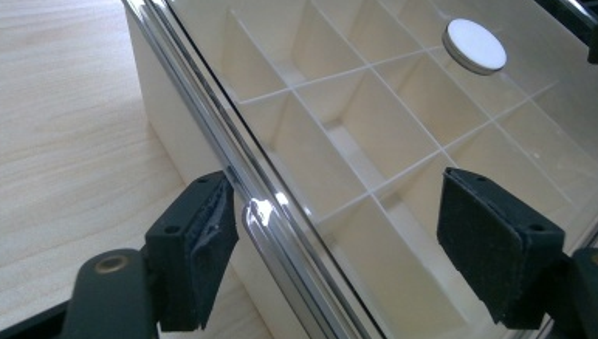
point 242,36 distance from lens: 180 mm
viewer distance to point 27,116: 170 mm
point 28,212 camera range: 148 mm
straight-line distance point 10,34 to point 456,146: 263 mm
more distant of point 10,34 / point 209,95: point 10,34
